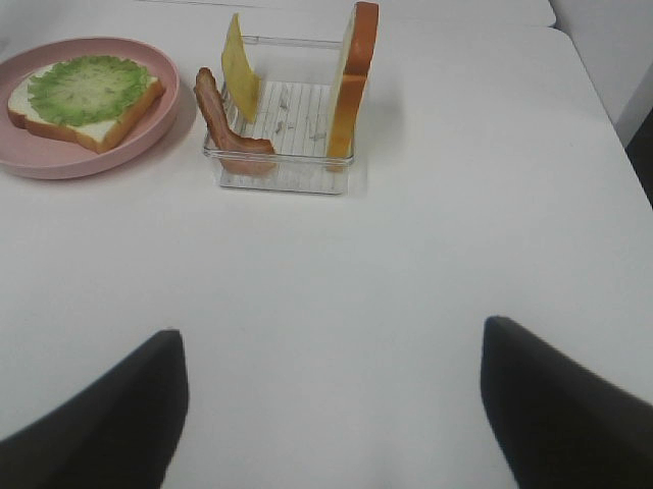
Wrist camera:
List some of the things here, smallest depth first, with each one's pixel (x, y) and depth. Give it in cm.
1. bread slice: [348, 86], 42.2 cm
2. bacon strip: [209, 100], 44.1 cm
3. bread slice: [102, 137], 47.9 cm
4. pink plate: [21, 154], 49.0 cm
5. yellow cheese slice: [242, 84], 52.7 cm
6. clear plastic basket: [297, 75], 58.0 cm

